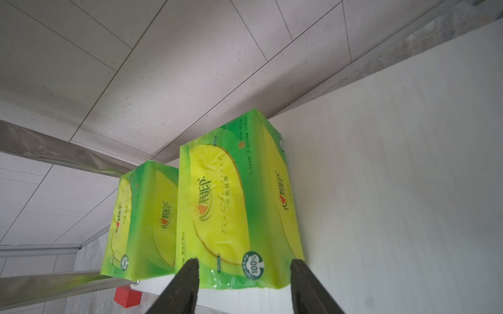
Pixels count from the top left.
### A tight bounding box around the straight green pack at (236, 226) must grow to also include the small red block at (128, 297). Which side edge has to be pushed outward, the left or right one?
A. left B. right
A.

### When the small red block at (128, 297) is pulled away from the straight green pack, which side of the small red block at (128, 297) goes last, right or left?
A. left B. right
B.

